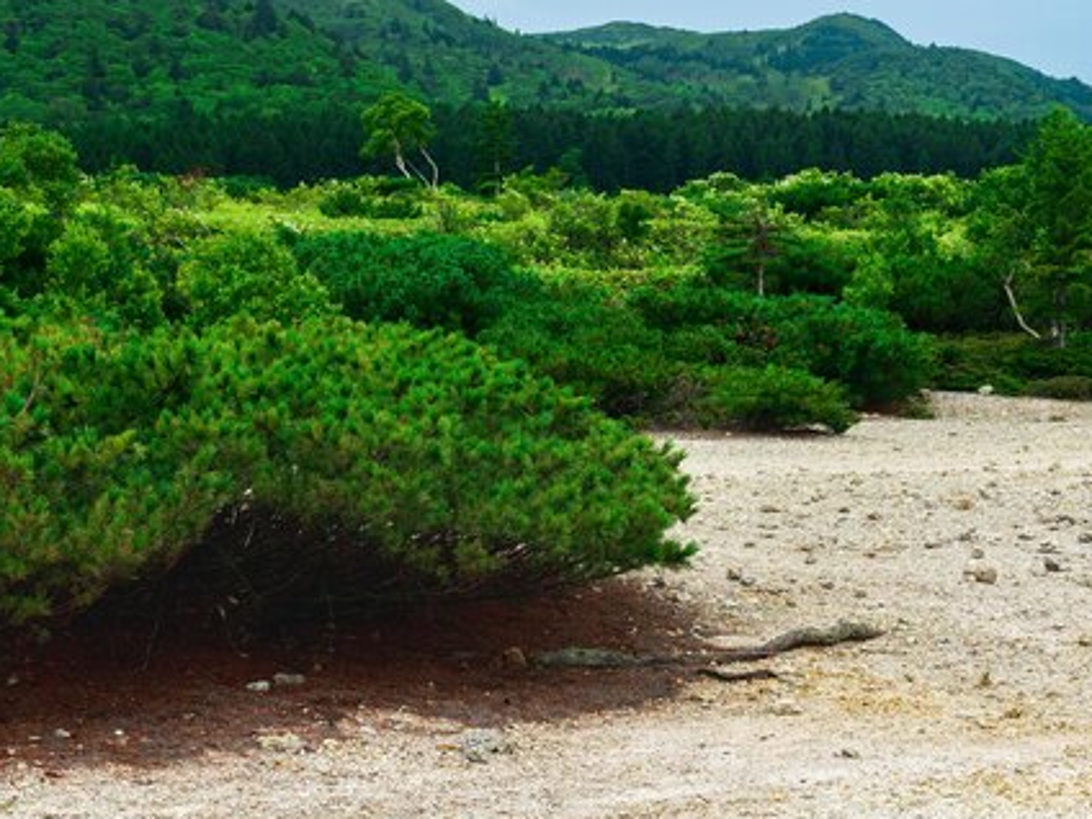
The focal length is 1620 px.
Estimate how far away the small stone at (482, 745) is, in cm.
514.8
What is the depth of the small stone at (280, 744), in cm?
505.5
